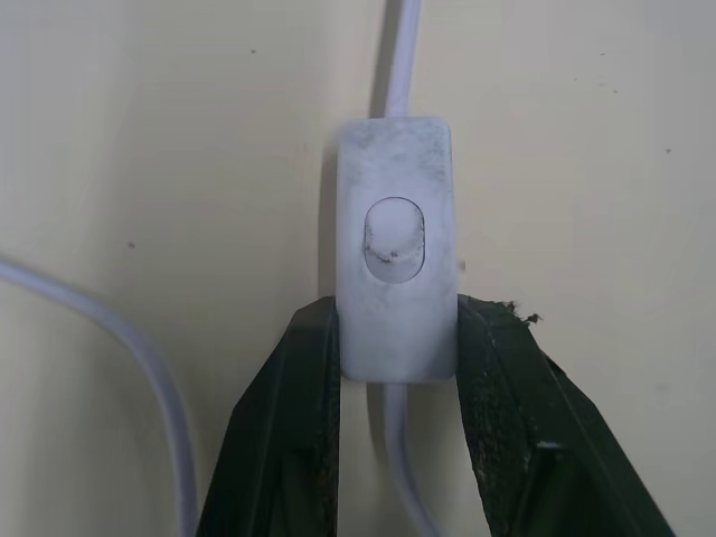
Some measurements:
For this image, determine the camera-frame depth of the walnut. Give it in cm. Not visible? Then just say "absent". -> absent
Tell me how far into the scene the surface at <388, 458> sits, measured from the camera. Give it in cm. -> 9.6 cm
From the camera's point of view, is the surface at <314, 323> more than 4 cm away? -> yes
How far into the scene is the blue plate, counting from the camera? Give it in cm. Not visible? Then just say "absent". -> absent
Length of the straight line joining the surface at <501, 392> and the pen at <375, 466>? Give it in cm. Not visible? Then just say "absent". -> absent
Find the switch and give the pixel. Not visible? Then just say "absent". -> <396, 280>
